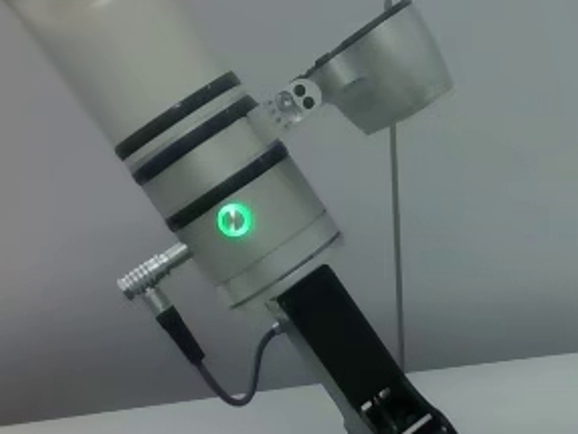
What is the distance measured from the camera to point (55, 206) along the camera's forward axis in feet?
2.622

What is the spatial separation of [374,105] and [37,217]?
1.154 feet

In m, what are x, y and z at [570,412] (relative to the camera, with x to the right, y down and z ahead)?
(0.163, 0.114, 0.698)

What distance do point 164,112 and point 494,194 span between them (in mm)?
382

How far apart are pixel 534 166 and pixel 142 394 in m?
0.304

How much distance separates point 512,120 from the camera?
31.39 inches

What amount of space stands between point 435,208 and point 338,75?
32.2 cm

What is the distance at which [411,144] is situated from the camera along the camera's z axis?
31.48 inches

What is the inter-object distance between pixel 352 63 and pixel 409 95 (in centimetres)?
2.7

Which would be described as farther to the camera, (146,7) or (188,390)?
(188,390)

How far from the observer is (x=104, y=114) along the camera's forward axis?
48.8cm

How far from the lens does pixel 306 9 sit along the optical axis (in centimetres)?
76.9

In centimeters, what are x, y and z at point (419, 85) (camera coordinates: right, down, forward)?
(5.3, -5.4, 50.0)

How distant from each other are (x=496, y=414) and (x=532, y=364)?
7.9cm

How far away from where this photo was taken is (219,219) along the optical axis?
0.484m

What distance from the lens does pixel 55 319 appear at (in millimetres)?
821

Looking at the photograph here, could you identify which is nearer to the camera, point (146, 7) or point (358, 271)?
point (146, 7)

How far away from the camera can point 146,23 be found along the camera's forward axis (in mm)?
482

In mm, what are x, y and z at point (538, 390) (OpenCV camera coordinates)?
(150, 105, 729)

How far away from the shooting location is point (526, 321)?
2.762ft
